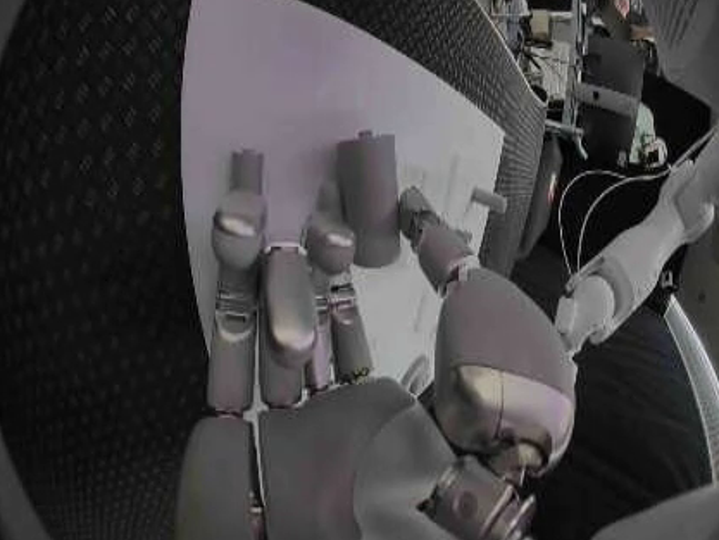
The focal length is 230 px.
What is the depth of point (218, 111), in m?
0.084
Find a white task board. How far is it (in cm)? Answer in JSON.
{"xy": [285, 78], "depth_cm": 10.1}
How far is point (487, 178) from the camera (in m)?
0.304
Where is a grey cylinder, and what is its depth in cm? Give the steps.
Pixel: (368, 182)
Edges: (342, 202), (397, 198)
Size in pixels = sqrt((397 - 342)^2 + (202 - 198)^2) = 55 px
Real size ≈ 3.2 cm
Depth = focal length * real size / size in pixels = 230 * 3.2 / 55 = 13.4 cm
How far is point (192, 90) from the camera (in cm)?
7.3
